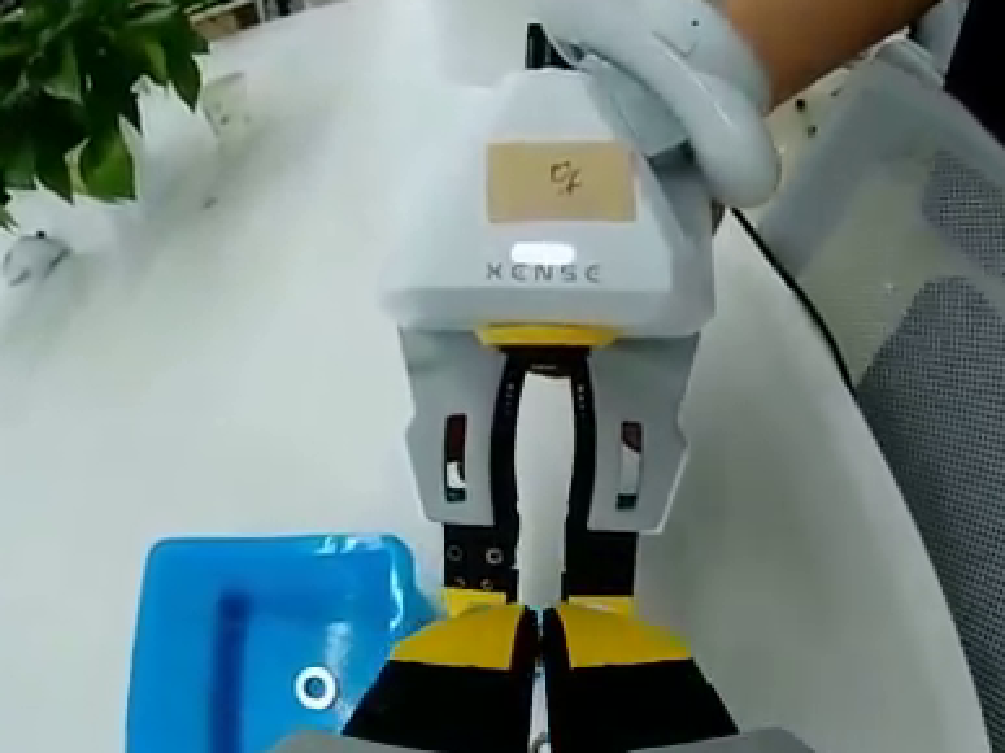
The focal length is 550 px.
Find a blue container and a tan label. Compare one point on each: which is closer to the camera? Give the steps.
Blue container: pixel (250, 621), depth ≈ 21.1 cm
Tan label: pixel (544, 180), depth ≈ 9.0 cm
Depths: 9.0 < 21.1
Answer: tan label
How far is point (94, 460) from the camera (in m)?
0.277
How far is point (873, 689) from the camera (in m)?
0.173
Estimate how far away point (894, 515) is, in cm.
22.7
